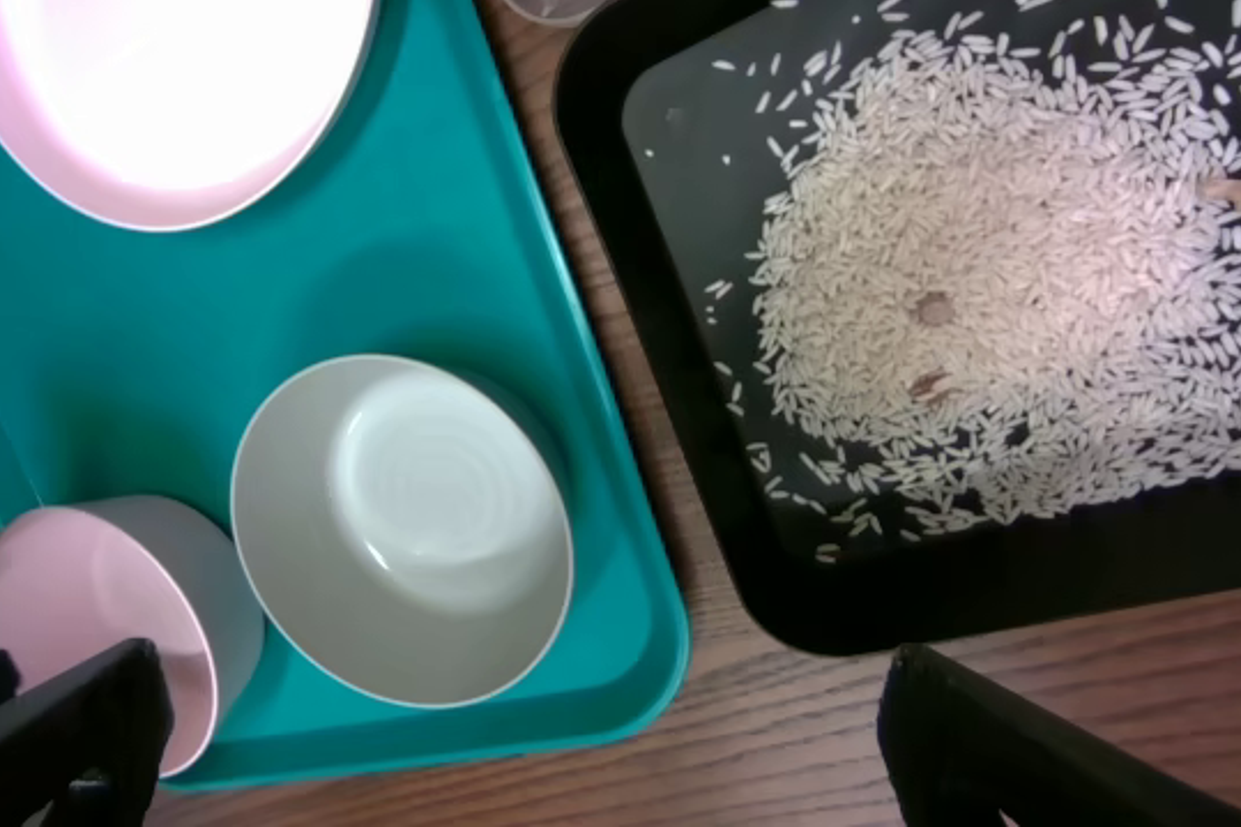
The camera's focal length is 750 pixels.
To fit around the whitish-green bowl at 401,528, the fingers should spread 0.122 m.
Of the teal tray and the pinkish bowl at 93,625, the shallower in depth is the teal tray.
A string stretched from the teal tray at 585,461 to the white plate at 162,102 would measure 0.203 m.
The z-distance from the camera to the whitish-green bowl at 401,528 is 0.289 m.
